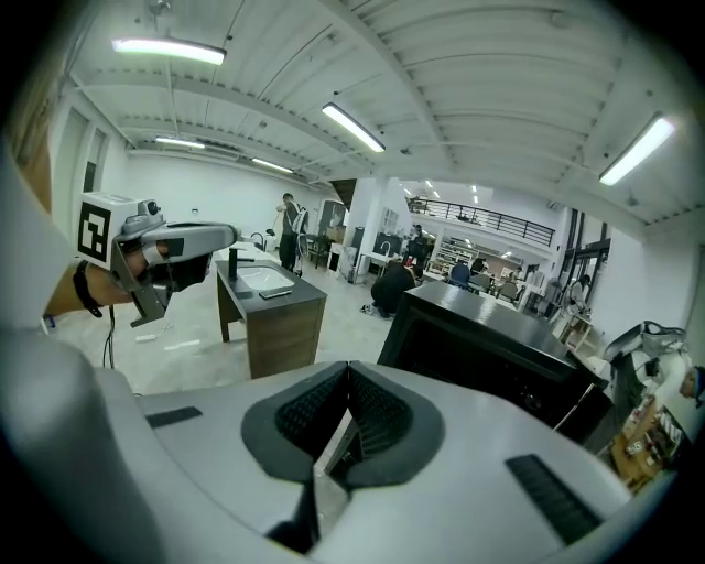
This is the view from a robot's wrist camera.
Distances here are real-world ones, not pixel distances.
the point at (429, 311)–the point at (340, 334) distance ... 174.4 centimetres
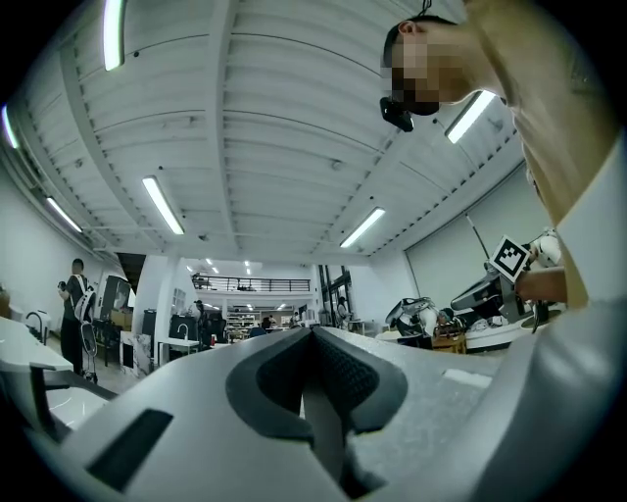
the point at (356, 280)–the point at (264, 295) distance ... 315.0 centimetres
